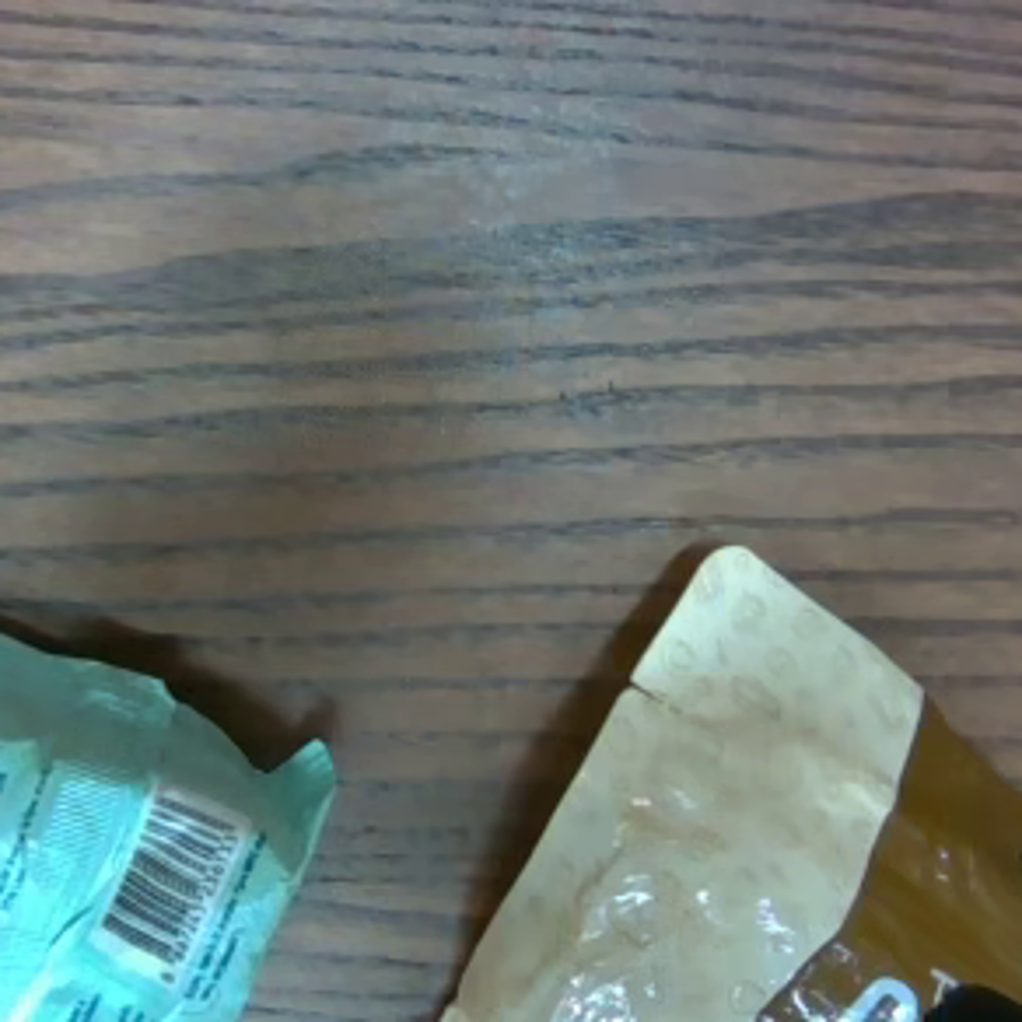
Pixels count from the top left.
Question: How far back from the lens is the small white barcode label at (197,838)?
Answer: About 16.8 cm.

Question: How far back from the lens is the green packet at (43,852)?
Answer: About 16.6 cm.

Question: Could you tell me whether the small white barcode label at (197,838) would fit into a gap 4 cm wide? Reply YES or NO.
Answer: YES.

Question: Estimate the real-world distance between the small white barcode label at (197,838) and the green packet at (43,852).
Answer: roughly 2.2 cm

